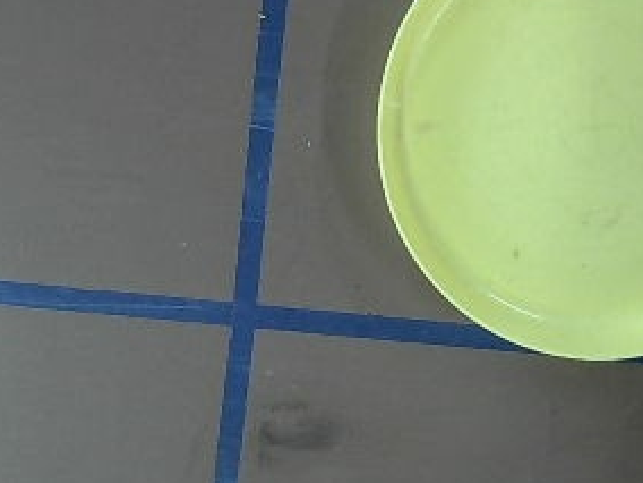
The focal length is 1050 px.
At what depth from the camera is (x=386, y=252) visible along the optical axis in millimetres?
433

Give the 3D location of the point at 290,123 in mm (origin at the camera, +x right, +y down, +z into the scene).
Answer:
(-12, -47, 422)

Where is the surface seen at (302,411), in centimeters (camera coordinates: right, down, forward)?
(-0.8, 7.1, 43.6)

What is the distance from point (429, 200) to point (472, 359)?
0.230ft

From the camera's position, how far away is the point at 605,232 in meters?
0.438

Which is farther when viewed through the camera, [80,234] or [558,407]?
[558,407]

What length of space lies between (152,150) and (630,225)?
0.197 m

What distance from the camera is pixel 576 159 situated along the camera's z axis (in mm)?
434

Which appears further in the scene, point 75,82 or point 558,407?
point 558,407

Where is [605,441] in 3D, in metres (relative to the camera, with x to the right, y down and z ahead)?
(0.120, 0.085, 0.452)

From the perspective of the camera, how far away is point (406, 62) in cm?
41.7

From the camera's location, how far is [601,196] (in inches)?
17.17

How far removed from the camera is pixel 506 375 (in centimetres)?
44.4

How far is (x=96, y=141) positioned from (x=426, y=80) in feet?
0.439

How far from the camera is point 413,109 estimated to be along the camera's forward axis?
42.3cm

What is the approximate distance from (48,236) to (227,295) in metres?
0.076

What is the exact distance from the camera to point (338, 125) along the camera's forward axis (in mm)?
425

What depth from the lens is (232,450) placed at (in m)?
0.435

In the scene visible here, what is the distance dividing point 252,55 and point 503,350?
0.524 ft

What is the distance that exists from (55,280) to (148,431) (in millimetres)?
74
